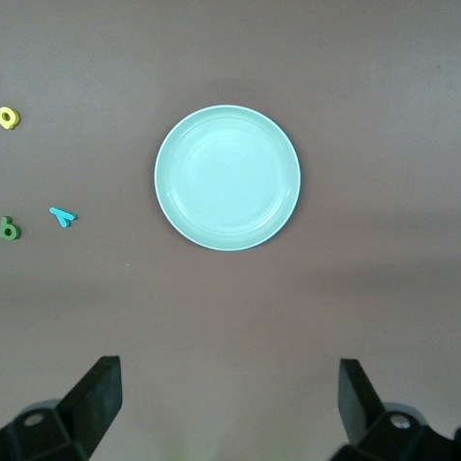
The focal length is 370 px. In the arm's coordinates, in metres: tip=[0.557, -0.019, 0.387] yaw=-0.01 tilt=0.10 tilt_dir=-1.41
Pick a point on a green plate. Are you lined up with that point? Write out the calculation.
Green plate: at (228, 177)
Spot straight below the gripper: (243, 217)
Error right in the picture ≈ -0.021 m
Error up in the picture ≈ 0.058 m
Picture right, in the arm's axes = (cos(yaw), sin(yaw)) = (cos(-0.01), sin(-0.01)) = (1.000, -0.010)
Picture up, in the arm's axes = (-sin(yaw), cos(yaw)) = (0.010, 1.000)
Move = error right × picture right + error up × picture up = -0.021 × (1.000, -0.010) + 0.058 × (0.010, 1.000) = (-0.020, 0.058) m
Goal = tip + move = (0.557, -0.019) + (-0.020, 0.058) = (0.537, 0.039) m
Distance to move = √((-0.020)² + 0.058²) = 0.061 m
Lined up (within 0.02 m)? 0.061 ≥ 0.02, so no
